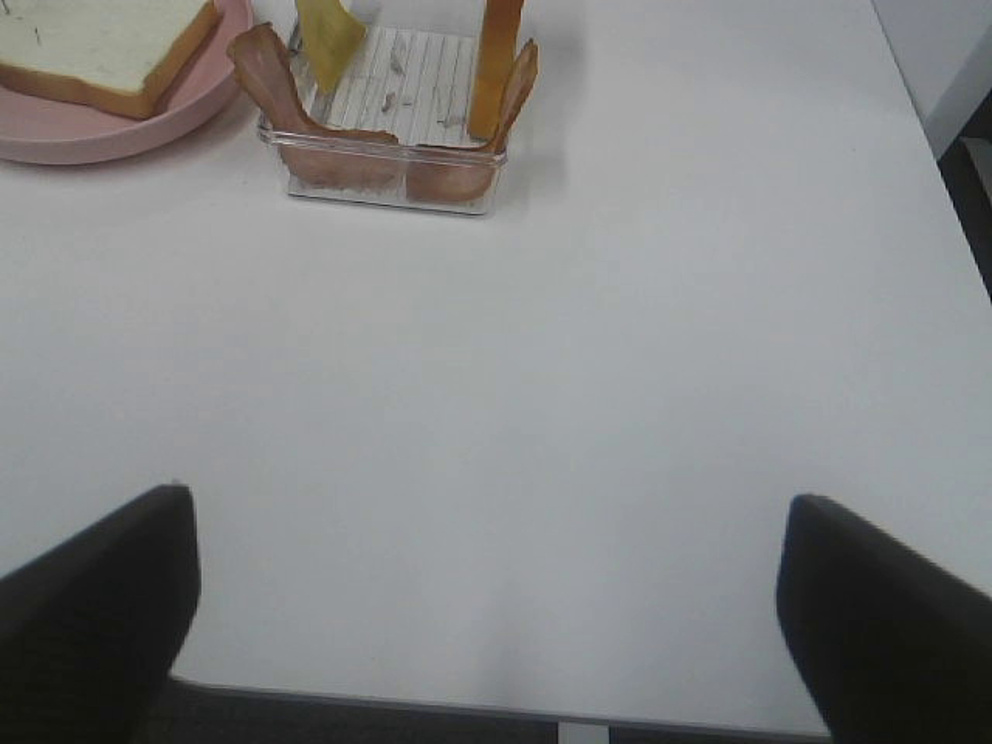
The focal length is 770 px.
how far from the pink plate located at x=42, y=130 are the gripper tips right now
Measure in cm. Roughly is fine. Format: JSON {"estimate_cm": 44}
